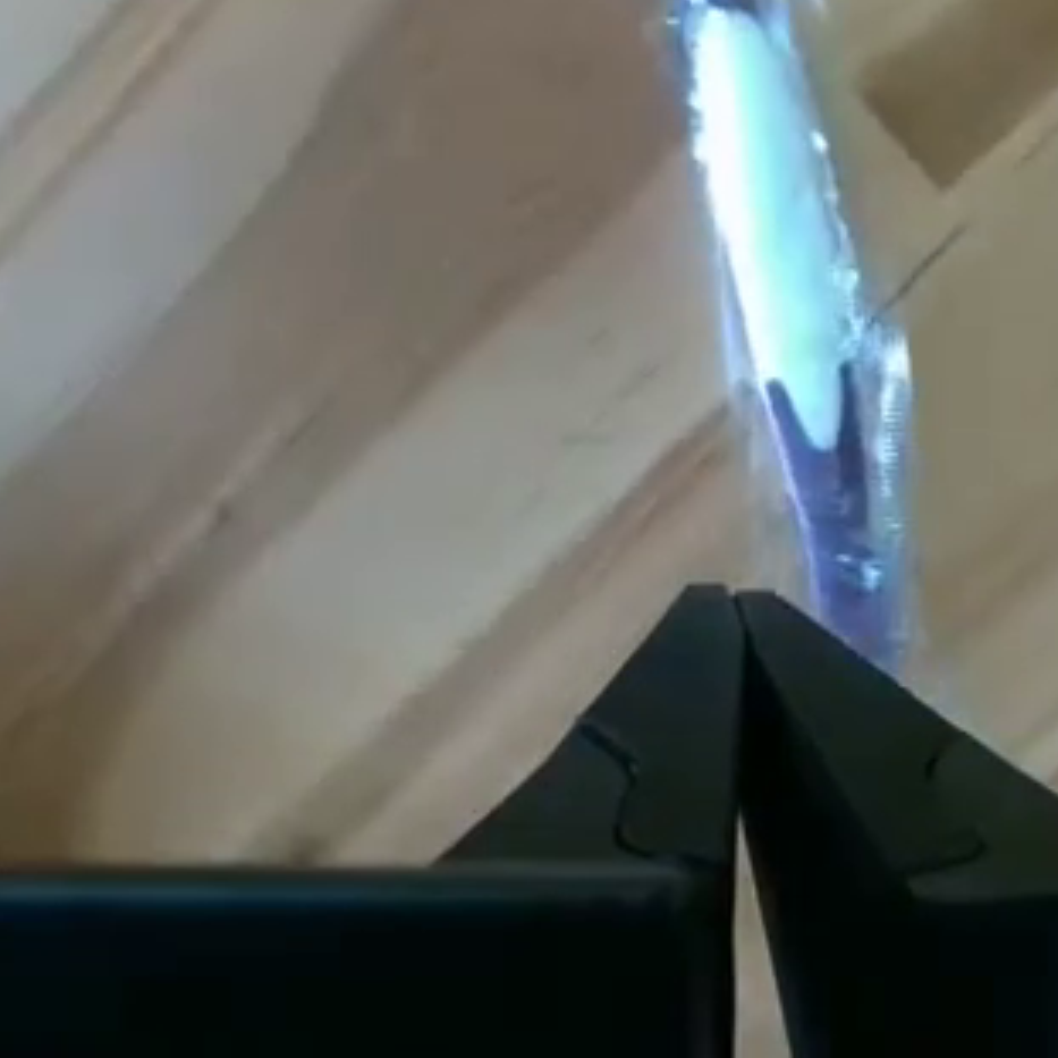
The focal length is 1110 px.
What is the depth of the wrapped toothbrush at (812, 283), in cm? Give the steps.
Physical span ~ 2.1 cm
Opposite edges: (722, 300), (863, 275)
Span in pixels = sqrt((863 - 722)**2 + (300 - 275)**2) = 143 px
Distance from the camera = focal length * physical span / span in pixels = 1110 * 2.1 / 143 = 16.3 cm
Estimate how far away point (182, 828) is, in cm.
17.0
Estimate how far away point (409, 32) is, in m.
0.147
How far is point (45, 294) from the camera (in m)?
0.151
